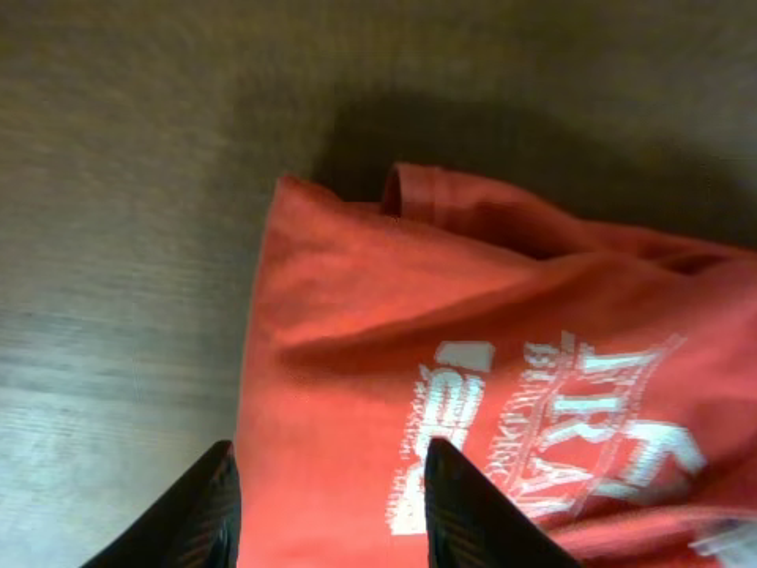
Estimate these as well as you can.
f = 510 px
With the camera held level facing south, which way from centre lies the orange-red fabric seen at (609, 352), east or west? west
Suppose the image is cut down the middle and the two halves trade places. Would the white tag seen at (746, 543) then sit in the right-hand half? no
